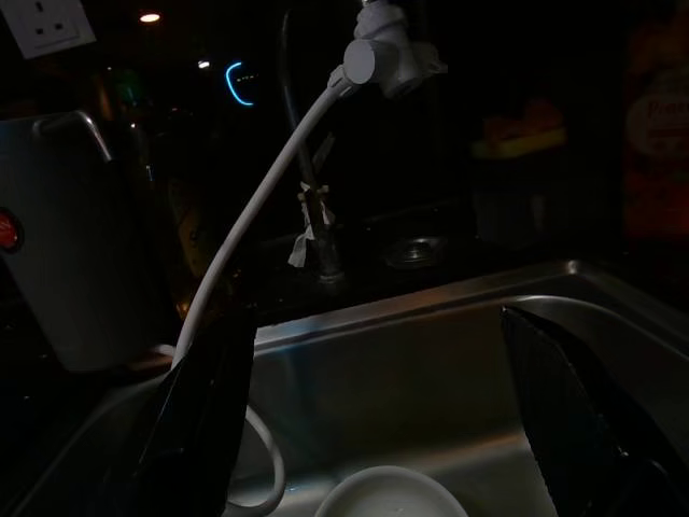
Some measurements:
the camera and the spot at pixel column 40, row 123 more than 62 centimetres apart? no
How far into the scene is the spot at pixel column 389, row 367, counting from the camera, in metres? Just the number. 0.458
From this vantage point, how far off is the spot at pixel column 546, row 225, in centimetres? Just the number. 47.7
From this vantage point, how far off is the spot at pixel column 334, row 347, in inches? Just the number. 17.8
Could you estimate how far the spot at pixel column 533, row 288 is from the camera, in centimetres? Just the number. 45.4
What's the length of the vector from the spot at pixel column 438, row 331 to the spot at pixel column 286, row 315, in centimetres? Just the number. 16.3
